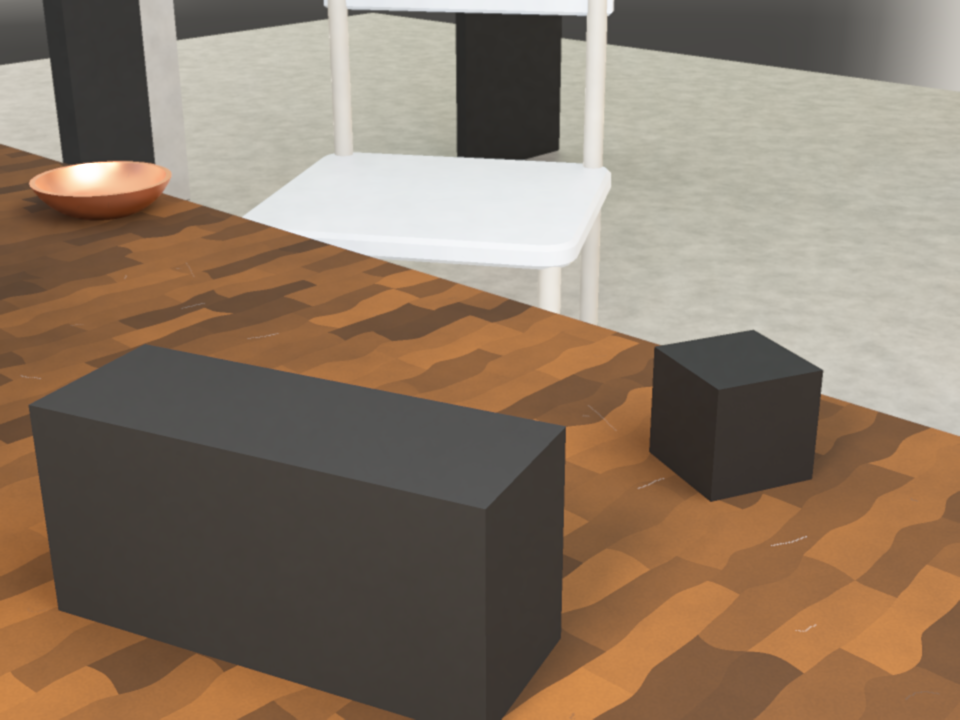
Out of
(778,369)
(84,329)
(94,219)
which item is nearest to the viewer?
(778,369)

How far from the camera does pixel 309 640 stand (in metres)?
0.33

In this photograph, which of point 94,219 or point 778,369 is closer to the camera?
point 778,369

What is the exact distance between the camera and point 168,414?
1.126 ft

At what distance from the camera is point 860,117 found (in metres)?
4.40

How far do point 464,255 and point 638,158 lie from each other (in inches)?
94.03

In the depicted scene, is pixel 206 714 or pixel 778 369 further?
pixel 778 369

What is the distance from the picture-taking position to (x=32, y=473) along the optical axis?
0.45 meters

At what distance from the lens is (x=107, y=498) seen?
0.35 meters

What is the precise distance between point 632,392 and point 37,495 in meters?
0.22

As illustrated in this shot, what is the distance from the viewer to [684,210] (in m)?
3.38

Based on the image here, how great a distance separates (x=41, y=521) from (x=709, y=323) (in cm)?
228.6

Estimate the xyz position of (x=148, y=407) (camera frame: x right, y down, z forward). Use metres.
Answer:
(-0.087, 0.012, 0.347)

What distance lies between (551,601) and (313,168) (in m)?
1.64

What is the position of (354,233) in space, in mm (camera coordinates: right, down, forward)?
(-154, -156, 1624)

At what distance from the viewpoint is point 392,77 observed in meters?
5.10

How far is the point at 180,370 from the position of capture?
37.0 centimetres
